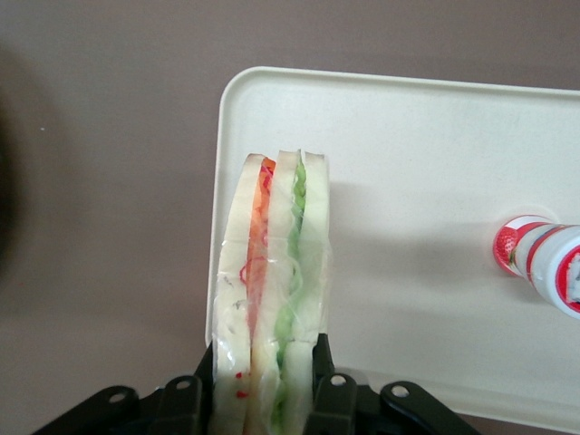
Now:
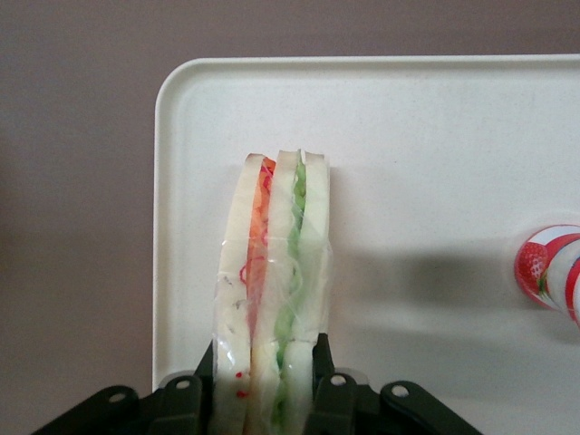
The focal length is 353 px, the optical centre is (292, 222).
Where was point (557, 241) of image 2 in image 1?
[525, 227]
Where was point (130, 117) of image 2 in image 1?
[194, 108]
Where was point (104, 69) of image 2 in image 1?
[173, 66]
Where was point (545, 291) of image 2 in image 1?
[513, 262]
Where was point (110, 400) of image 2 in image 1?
on the gripper
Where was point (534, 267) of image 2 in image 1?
[507, 245]
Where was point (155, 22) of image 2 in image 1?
[220, 30]
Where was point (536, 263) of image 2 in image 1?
[509, 242]
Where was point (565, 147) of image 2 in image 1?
[537, 157]
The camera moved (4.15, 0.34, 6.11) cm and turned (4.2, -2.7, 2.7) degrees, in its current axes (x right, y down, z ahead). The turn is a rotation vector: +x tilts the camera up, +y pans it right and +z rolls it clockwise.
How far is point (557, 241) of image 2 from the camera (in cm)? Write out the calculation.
In image 1: (525, 227)
Lens distortion: small
With the camera's turn undone = (525, 227) rotated by (-4.2, 2.7, -2.7) degrees = (551, 242)
Disparity in x = 551 - 557 = -6 px, too small to triangulate
Estimated depth ~ 18.3 cm
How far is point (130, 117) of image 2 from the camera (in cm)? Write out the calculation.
In image 1: (194, 108)
Lens distortion: small
With the camera's turn undone = (194, 108) rotated by (-4.2, 2.7, -2.7) degrees = (209, 141)
Disparity in x = 209 - 130 = 79 px
Pixels from centre = 209 - 292 = -83 px
Depth = (focal length * move right - pixels from centre * move ahead) / disparity = (353 * 4.15 - (-83) * 6.11) / 79 = (1464.95 - (-507.13)) / 79 = 1972.08 / 79 = 25.0 cm
